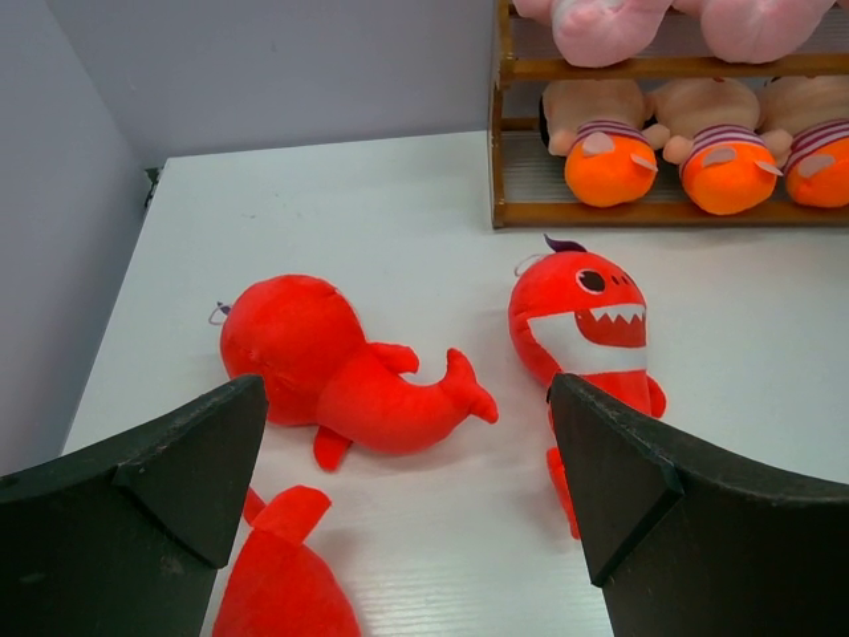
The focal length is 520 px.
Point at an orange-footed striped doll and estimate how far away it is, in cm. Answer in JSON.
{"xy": [730, 171], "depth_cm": 47.4}
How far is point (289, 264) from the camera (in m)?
0.549
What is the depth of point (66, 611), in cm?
7.1
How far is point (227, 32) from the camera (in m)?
0.566
